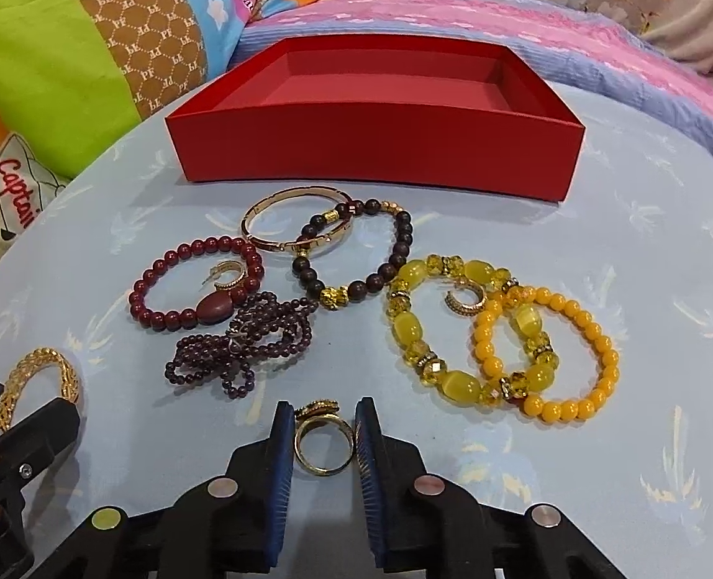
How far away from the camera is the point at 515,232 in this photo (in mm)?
189

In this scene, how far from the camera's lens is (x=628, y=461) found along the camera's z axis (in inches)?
4.18

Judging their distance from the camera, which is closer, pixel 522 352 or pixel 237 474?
pixel 237 474

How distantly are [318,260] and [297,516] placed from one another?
11.3 cm

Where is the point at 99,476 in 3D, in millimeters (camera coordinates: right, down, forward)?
(-97, 70, 109)

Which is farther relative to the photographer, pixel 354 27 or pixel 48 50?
pixel 354 27

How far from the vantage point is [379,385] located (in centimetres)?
13.6

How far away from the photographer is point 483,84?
0.355 metres

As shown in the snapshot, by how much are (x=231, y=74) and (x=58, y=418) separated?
277 mm

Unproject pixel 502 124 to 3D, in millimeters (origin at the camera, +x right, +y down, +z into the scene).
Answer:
(75, -85, 174)

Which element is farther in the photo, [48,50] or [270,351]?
[48,50]

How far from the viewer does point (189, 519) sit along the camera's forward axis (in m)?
0.060

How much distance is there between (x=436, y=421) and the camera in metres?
0.125

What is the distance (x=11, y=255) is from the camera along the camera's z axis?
0.206m

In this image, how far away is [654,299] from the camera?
0.511 ft

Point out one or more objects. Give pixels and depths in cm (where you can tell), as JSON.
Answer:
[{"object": "cuff", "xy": [39, 384], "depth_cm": 13.5}, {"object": "thin gold bangle", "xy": [300, 222]}, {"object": "gold ring", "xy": [322, 449]}, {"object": "dark red bead bracelet", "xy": [194, 294]}, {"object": "dark brown bead bracelet", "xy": [356, 256]}, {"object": "purple bead string", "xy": [238, 350]}]

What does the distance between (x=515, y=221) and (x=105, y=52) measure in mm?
418

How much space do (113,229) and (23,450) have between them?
16.6 centimetres
